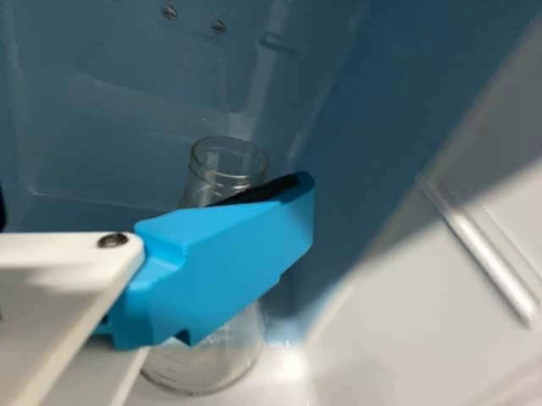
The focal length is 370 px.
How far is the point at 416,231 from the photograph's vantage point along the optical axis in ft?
0.559

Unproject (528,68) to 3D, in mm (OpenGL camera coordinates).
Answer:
(91, 47, -130)

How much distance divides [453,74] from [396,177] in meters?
0.052

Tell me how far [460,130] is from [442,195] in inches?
1.09

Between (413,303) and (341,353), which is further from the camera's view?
(341,353)

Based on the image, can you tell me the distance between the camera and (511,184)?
13.1cm

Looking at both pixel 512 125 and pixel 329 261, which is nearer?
pixel 512 125

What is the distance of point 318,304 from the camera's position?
0.244 m

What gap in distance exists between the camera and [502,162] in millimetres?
135

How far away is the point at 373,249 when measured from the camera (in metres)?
0.197

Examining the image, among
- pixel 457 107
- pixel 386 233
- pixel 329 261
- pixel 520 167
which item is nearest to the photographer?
pixel 520 167

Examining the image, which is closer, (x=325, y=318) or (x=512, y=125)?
(x=512, y=125)

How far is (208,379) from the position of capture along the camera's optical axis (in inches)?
9.19

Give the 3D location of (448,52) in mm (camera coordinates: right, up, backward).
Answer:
(78, 65, -161)

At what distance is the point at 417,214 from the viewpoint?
17.1 cm

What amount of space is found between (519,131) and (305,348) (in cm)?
18.7

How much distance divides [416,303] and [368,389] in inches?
2.34

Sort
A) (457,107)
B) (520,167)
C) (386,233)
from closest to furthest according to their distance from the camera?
(520,167)
(457,107)
(386,233)

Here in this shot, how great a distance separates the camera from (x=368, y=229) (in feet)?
0.662

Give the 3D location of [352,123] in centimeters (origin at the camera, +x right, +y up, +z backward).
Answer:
(5.2, 4.9, -22.4)

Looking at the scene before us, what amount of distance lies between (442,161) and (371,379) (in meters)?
0.115

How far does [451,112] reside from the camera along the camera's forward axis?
0.517ft

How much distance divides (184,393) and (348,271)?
0.402 ft
